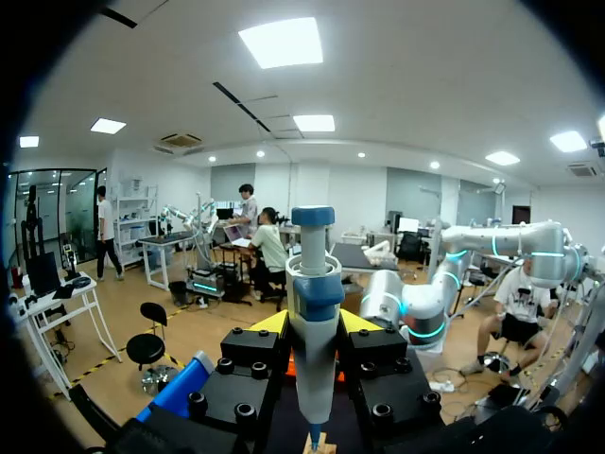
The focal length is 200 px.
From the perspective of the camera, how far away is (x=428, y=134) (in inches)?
102.46

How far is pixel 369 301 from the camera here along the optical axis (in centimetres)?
42.5

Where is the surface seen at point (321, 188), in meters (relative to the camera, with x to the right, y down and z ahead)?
(0.262, -1.228, 5.109)

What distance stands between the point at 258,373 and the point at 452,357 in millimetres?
2195

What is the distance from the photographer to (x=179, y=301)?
2072 mm

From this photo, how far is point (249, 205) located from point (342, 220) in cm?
284.9

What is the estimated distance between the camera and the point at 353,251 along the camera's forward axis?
2491 mm

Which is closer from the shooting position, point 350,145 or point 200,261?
point 200,261

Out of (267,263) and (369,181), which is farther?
(369,181)

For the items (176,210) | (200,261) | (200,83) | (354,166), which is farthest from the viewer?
(354,166)

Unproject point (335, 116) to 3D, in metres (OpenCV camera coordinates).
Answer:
(0.344, -1.758, 2.575)

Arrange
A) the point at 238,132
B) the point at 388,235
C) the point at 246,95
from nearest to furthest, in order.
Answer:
the point at 246,95 < the point at 238,132 < the point at 388,235

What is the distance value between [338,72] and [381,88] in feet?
1.73

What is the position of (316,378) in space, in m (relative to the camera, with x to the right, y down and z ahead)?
(0.002, 0.078, 0.090)

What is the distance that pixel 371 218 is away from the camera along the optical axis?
17.066 ft

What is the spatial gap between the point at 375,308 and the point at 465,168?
5.04 meters

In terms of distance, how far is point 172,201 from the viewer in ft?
14.51

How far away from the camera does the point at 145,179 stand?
11.081 feet

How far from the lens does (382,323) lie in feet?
1.19

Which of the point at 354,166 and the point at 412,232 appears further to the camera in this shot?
the point at 354,166

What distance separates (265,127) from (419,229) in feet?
14.33

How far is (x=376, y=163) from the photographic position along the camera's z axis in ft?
15.73

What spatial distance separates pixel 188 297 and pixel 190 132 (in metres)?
2.81
